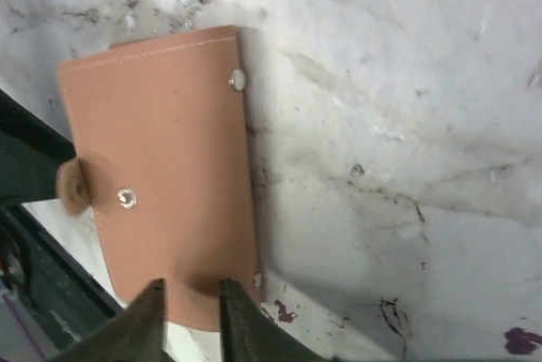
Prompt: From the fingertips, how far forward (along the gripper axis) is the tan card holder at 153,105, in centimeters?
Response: 3.8 centimeters forward.

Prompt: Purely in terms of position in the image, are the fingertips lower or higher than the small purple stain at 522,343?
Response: In the image, the fingertips appear higher than the small purple stain at 522,343.

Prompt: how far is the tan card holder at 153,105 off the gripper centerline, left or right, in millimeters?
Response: 13 millimeters left, approximately.

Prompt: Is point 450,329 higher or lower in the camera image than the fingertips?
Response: In the camera image, point 450,329 appears lower than the fingertips.

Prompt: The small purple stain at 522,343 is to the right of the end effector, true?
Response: yes

